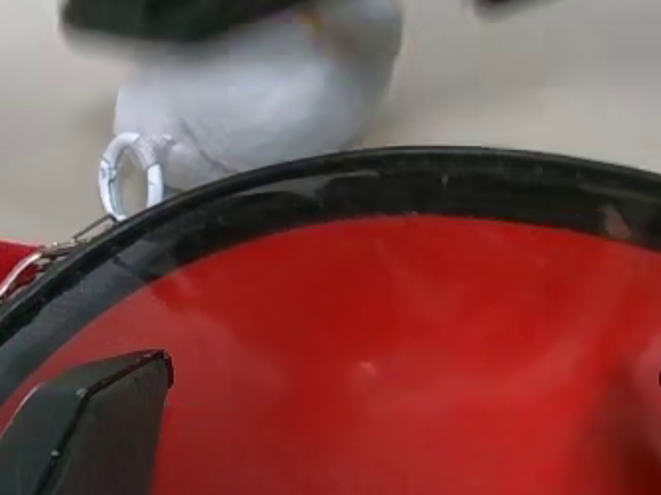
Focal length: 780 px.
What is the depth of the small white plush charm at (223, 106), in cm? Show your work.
True size ≈ 6.5 cm
Edge pixels: (111, 142), (397, 52)
Size in the image = √((397 - 111)² + (142 - 52)²) = 300 px
Distance from the camera = focal length × true size / size in the image = 780 × 6.5 / 300 = 16.9 cm
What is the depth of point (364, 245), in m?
0.133
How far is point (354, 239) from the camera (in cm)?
13.3
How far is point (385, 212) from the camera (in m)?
0.137
